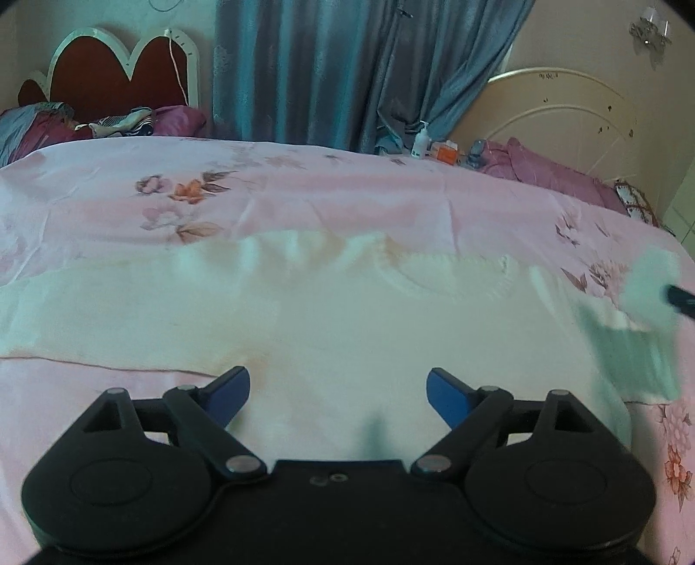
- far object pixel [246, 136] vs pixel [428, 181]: pixel [246, 136]
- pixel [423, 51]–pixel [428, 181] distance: 1.186 metres
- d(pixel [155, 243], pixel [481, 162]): 1.507 metres
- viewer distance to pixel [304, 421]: 0.192 metres
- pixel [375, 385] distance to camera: 0.215 metres
